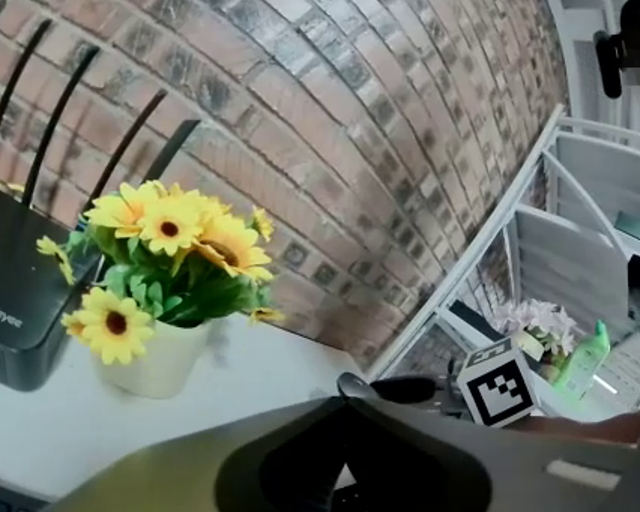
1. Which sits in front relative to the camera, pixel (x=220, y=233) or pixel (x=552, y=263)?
pixel (x=220, y=233)
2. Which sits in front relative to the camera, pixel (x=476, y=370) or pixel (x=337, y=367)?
pixel (x=476, y=370)
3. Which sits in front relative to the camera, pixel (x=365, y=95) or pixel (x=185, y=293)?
pixel (x=185, y=293)
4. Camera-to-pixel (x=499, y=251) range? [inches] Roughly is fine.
30
